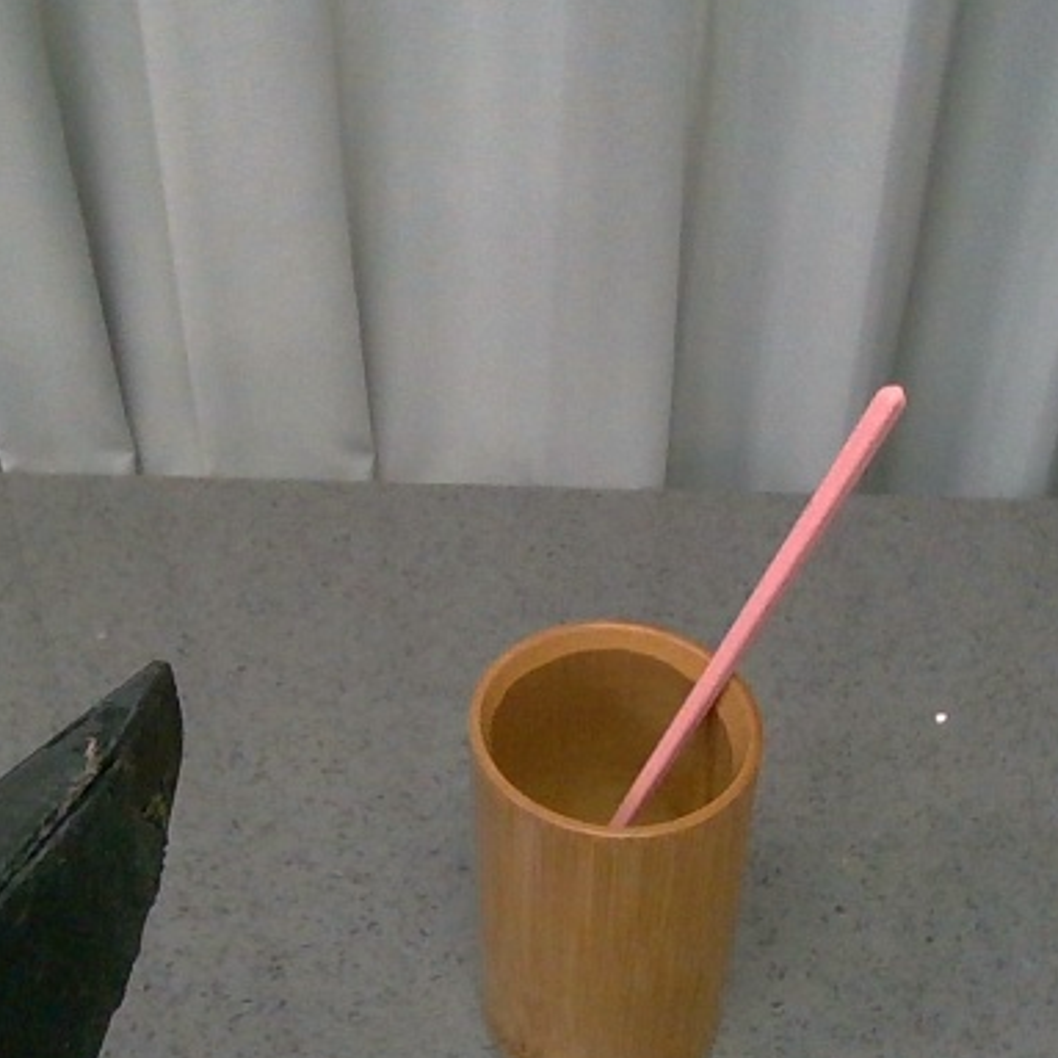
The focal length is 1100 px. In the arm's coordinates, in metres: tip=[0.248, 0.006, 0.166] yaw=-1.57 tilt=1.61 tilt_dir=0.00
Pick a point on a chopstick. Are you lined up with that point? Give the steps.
Chopstick: at (769, 581)
Where the gripper would land if it went straight down: below the picture
Error right in the picture ≈ 0.058 m
Error up in the picture ≈ 0.174 m
Picture right, in the arm's axes = (cos(yaw), sin(yaw)) = (cos(-1.57), sin(-1.57)) = (0.001, -1.000)
Picture up, in the arm's axes = (-sin(yaw), cos(yaw)) = (1.000, 0.001)
Move = error right * picture right + error up * picture up = 0.058 * (0.001, -1.000) + 0.174 * (1.000, 0.001) = (0.174, -0.058) m
New position = tip + move = (0.248, 0.006) + (0.174, -0.058) = (0.422, -0.052) m
Length of the move = sqrt(0.174^2 + (-0.058)^2) = 0.183 m
Lined up (within 0.02 m)? 0.183 >= 0.02, so no
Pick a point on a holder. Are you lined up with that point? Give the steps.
Holder: at (603, 959)
Where the gripper would land if it went straight down: below the picture
Error right in the picture ≈ 0.009 m
Error up in the picture ≈ 0.122 m
Picture right, in the arm's axes = (cos(yaw), sin(yaw)) = (cos(-1.57), sin(-1.57)) = (0.001, -1.000)
Picture up, in the arm's axes = (-sin(yaw), cos(yaw)) = (1.000, 0.001)
Move = error right * picture right + error up * picture up = 0.009 * (0.001, -1.000) + 0.122 * (1.000, 0.001) = (0.122, -0.009) m
New position = tip + move = (0.248, 0.006) + (0.122, -0.009) = (0.370, -0.003) m
Length of the move = sqrt(0.122^2 + (-0.009)^2) = 0.122 m
Lined up (within 0.02 m)? 0.122 >= 0.02, so no
